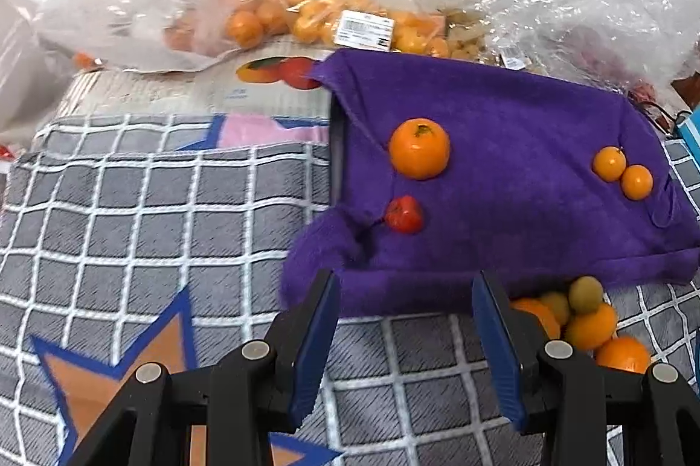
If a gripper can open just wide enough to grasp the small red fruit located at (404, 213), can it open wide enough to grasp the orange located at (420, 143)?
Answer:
no
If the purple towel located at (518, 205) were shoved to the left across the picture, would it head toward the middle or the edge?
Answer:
the middle
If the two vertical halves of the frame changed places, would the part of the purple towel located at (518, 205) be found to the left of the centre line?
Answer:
yes
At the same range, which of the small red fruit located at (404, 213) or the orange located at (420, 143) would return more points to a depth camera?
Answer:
the orange
